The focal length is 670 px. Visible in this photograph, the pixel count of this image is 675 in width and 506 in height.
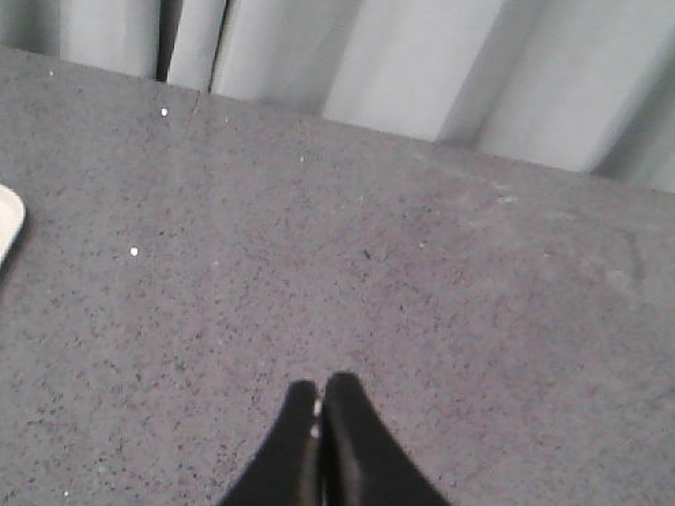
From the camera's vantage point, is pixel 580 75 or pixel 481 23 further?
pixel 580 75

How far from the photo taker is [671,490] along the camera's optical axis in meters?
0.45

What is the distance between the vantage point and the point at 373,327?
1.600 ft

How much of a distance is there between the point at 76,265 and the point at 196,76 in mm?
261

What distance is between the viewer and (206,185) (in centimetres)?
55.0

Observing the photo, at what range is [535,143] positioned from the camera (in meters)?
0.71

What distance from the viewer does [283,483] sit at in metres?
0.08

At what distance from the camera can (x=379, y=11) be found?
63.3cm

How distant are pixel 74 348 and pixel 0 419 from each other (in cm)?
5.9

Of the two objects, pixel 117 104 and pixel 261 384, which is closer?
pixel 261 384

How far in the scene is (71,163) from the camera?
0.53 m

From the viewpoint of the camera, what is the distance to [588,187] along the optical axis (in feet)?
2.29

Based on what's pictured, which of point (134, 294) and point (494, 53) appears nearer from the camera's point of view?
point (134, 294)

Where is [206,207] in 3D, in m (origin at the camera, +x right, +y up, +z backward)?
(-0.105, 0.036, -0.532)

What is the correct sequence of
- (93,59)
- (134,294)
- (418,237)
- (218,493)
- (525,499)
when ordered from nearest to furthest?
(218,493) → (525,499) → (134,294) → (418,237) → (93,59)

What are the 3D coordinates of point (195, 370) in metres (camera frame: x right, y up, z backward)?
(-0.090, -0.074, -0.423)

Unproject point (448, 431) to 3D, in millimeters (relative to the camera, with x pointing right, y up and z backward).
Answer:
(72, -116, -439)

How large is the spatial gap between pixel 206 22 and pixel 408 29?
0.19m

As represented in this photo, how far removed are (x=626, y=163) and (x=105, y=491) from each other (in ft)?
2.06

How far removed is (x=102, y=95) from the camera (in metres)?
0.60

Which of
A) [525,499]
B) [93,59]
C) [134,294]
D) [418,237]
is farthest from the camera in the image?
[93,59]

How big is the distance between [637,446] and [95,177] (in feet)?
1.45

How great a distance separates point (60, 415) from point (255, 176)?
0.27 metres
